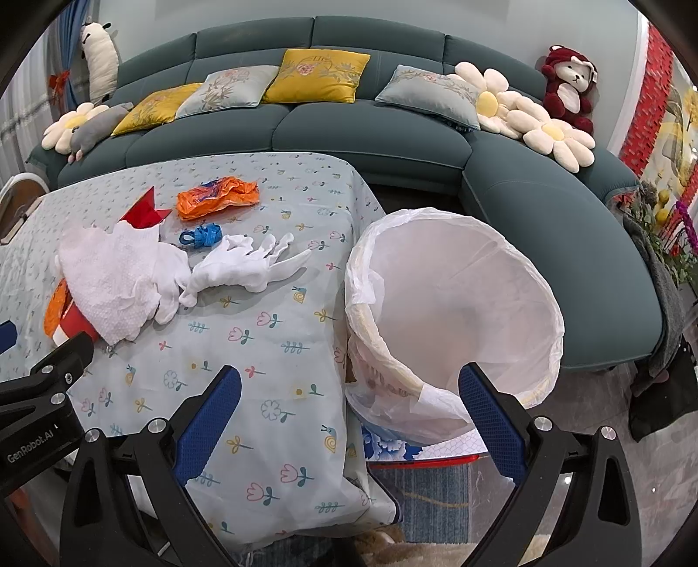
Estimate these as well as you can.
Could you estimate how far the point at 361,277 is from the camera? ~9.6 inches
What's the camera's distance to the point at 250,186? ~14.3 inches
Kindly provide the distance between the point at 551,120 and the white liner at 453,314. ~56.8 inches
